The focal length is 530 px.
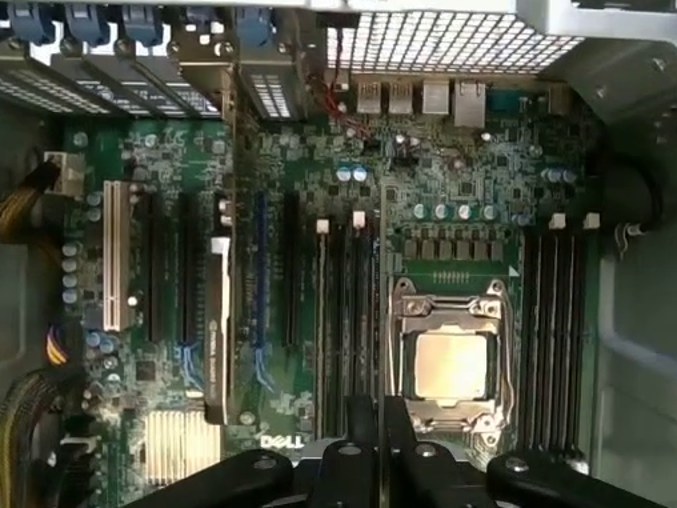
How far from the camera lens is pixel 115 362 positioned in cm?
31.2

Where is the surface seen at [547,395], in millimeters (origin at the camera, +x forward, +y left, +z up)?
(320, -127, -86)

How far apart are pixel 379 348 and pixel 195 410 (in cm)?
11.6

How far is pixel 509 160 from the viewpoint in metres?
0.31

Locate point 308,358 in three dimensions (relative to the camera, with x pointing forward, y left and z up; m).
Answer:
(0.316, 0.018, -0.063)

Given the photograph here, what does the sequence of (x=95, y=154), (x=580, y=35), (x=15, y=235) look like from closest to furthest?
1. (x=580, y=35)
2. (x=15, y=235)
3. (x=95, y=154)

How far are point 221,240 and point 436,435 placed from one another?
0.18m

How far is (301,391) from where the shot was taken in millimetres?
317

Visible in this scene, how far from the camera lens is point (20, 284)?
27.8 cm

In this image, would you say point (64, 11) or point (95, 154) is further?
point (95, 154)

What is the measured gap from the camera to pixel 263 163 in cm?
31.1

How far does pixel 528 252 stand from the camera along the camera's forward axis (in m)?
0.32

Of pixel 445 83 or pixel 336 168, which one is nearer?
pixel 445 83

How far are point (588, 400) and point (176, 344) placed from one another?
0.25 meters

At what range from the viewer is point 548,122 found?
0.31 metres

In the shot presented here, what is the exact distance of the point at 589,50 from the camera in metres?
0.23

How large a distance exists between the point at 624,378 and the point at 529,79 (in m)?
0.17

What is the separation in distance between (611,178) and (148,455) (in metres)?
0.32

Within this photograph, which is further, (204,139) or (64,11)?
(204,139)

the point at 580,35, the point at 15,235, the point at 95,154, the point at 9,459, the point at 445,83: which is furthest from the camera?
the point at 95,154

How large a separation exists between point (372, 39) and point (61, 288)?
0.749 feet

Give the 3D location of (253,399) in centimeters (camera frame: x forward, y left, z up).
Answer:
(31.6, 5.1, -8.7)

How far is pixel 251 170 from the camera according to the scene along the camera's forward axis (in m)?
0.27
